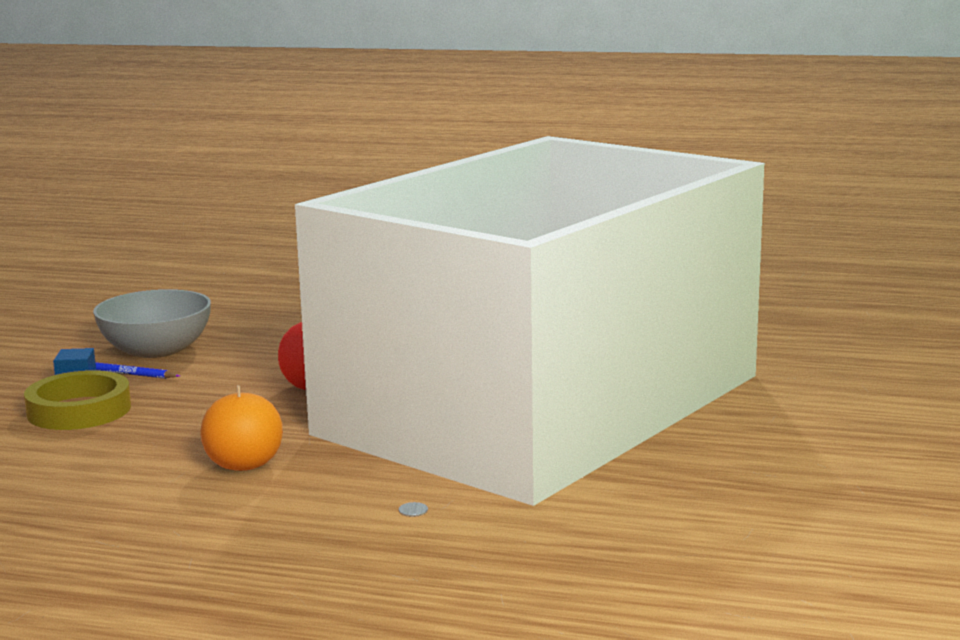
What's the depth to the pen at [135, 371]? [meters] Leave out the unit.
Answer: 1.50
Is it more than 0.75 metres from the camera to the bowl at [153, 310]? (yes/no)
Answer: yes
Which is closest to the camera between the coin at [413, 509] and point [449, 629]?
Answer: point [449, 629]
What's the 3D distance the pen at [135, 371] to point [764, 348]? [meters] Leave out the unit.
Answer: 0.67
How far does the camera sit from point [433, 412]? [meters] Leave out the unit.
Answer: 1.23
Judge whether point [659, 67] lies more than 7 metres away from the camera. (yes/no)
Answer: no
